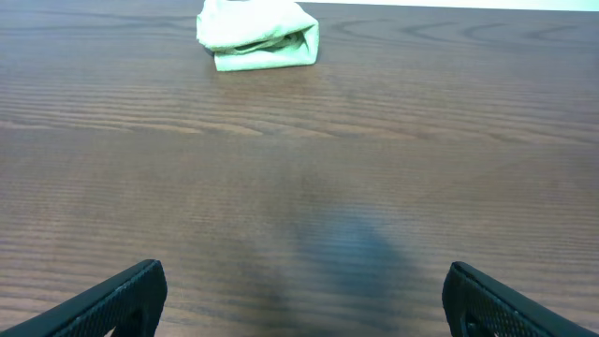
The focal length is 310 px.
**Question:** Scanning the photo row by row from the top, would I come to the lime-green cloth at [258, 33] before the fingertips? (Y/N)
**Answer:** Y.

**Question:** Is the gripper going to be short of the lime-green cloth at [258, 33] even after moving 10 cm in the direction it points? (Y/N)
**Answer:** Y.

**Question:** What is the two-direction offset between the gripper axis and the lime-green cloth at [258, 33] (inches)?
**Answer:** It's 2.0 in left and 2.3 in up in the gripper's frame.

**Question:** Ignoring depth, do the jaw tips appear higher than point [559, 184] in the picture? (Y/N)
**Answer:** N.

